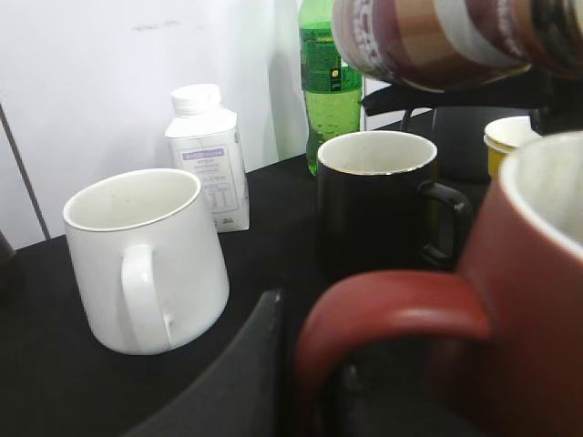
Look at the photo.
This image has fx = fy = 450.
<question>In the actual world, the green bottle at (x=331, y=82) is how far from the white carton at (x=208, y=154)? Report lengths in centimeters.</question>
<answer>About 14.9 centimeters</answer>
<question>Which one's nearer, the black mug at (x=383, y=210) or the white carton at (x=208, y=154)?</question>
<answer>The black mug</answer>
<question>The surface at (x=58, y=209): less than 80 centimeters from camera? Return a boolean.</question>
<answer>True</answer>
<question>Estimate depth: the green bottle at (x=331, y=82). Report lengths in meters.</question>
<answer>About 0.429 meters</answer>
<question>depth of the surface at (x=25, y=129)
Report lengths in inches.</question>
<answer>About 14.6 inches</answer>
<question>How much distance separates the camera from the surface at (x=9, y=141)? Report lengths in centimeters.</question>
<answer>About 36.7 centimeters</answer>
